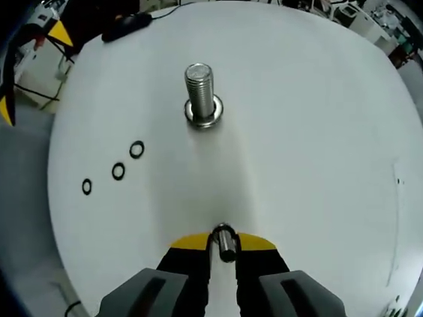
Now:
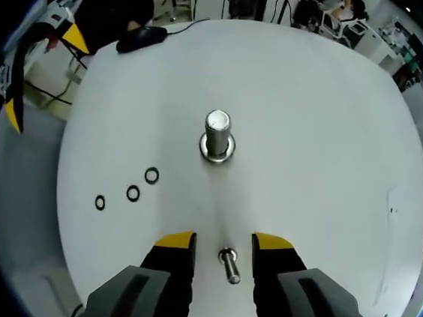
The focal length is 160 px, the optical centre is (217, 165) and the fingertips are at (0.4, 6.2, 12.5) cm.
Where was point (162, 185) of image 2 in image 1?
[148, 159]
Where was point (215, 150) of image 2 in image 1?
[201, 111]
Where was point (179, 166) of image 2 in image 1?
[165, 136]
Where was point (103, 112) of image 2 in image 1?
[90, 97]
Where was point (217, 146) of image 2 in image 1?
[203, 106]
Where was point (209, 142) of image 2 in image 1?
[193, 103]
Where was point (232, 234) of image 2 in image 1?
[226, 208]
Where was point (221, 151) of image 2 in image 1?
[208, 114]
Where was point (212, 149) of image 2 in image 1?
[197, 111]
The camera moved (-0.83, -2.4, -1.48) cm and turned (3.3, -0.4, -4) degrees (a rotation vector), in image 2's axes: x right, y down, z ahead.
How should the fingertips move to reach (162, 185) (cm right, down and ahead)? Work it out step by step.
Match in image 1: (148, 159)
Lens distortion: too large to triangulate
Depth by eye ≈ 16.0 cm
Right of the camera ≈ -5.8 cm
Down from the camera ≈ 2.1 cm
Offset = (right, down, depth) - fingertips = (-5.8, 2.1, 16.0) - (0.4, 6.2, 12.5) = (-6.2, -4.1, 3.5) cm
Between the fingers? no
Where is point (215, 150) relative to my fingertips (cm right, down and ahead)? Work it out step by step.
Match in image 1: (201, 111)
Lens distortion: small
Without the rotation = (201, 111) rotated by (-3.3, 0.4, 4) degrees = (206, 120)
Disparity in y = 120 - 150 = -30 px
Pixels from centre = 120 - 165 = -45 px
Depth = (focal length × move down - pixels from centre × move ahead) / disparity = (160 × (-2.4) - (-45) × (-1.48)) / (-30) = (-384 - 66.6) / (-30) = -450.6 / (-30) = 15.0 cm
Right of the camera = (x - centre x) × depth / focal length = (215 - 217) × 15.0 / 160 = -0.2 cm
Down from the camera = (y - centre y) × depth / focal length = (150 - 165) × 15.0 / 160 = -1.4 cm
Offset = (right, down, depth) - fingertips = (-0.2, -1.4, 15.0) - (0.4, 6.2, 12.5) = (-0.6, -7.6, 2.5) cm
Between the fingers? no
